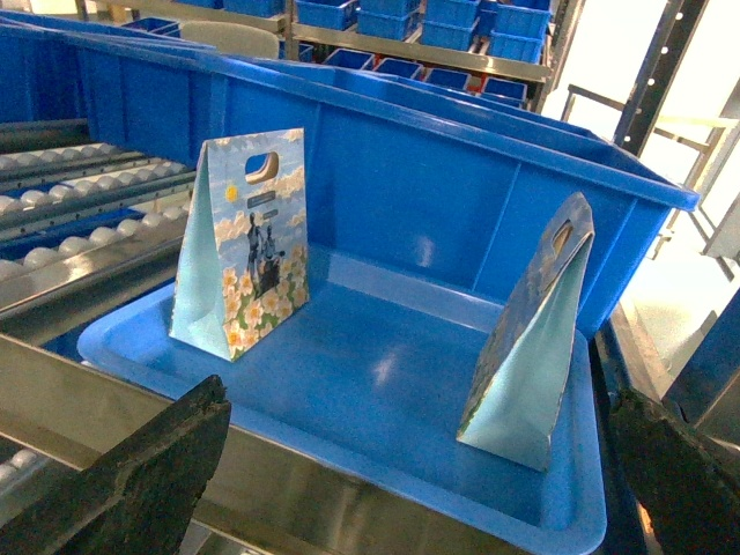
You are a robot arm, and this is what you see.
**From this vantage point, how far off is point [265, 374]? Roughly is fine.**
Roughly 0.33 metres.

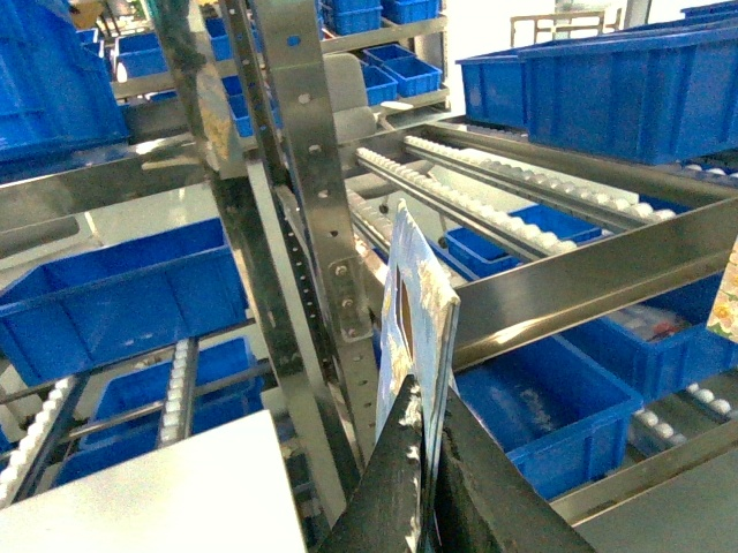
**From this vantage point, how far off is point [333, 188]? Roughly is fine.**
Roughly 0.52 metres.

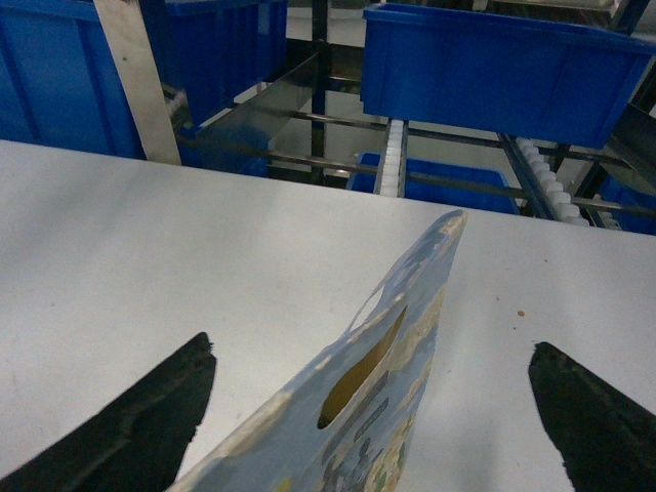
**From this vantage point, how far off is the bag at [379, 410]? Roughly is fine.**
Roughly 0.14 metres.

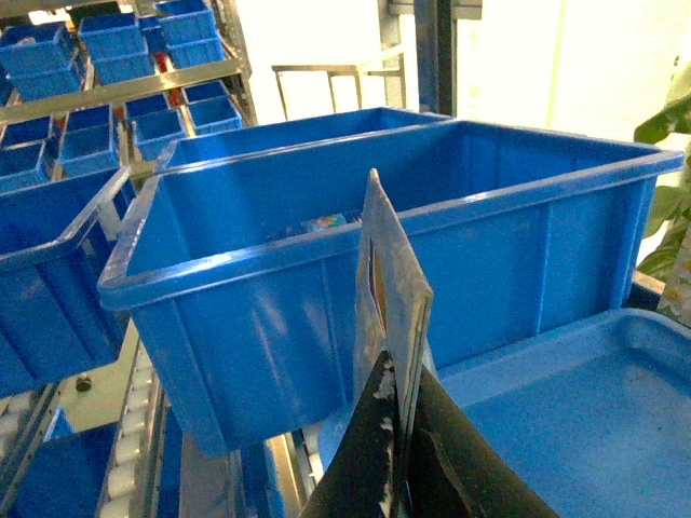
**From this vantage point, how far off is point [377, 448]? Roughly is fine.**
Roughly 0.07 metres.

